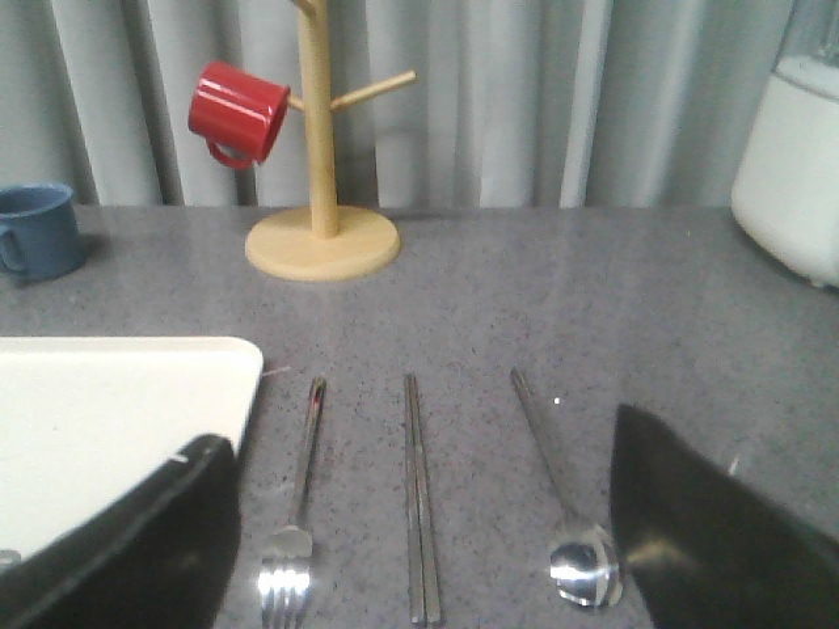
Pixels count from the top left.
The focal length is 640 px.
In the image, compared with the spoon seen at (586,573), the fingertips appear higher.
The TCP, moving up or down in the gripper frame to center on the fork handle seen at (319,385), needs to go 142 mm down.
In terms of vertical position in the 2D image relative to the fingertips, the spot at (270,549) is further down.
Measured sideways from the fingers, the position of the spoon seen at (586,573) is 82 mm to the right.
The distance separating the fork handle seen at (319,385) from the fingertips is 340 mm.
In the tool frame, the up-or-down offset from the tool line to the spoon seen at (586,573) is 175 mm down.
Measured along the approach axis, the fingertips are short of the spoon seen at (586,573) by 163 mm.
